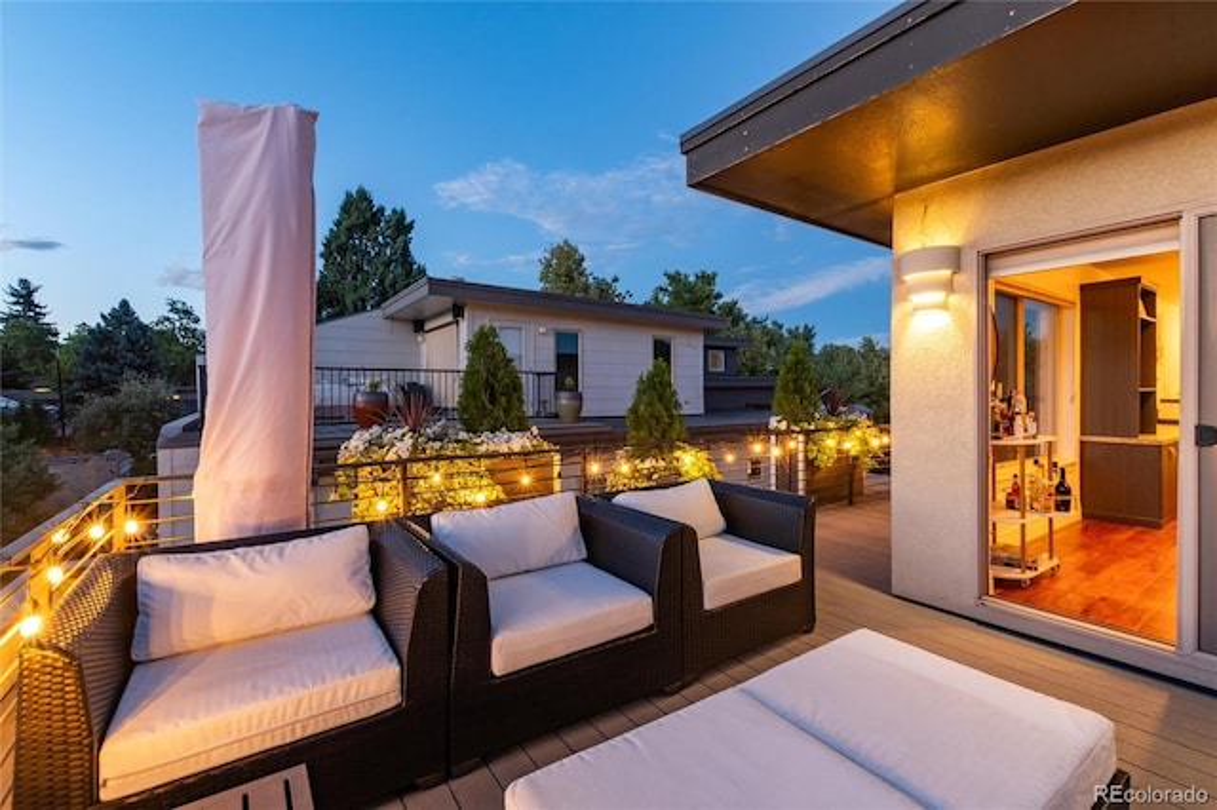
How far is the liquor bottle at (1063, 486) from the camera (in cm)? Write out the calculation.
Endpoints: (1062, 466), (1063, 512)
Physical span ≈ 34.1 cm
Apparent span = √((1063 - 1062)² + (512 - 466)²) = 46 px
Focal length ≈ 540 px
Depth = focal length × physical span / apparent span = 540 × 34.1 / 46 = 400.3 cm
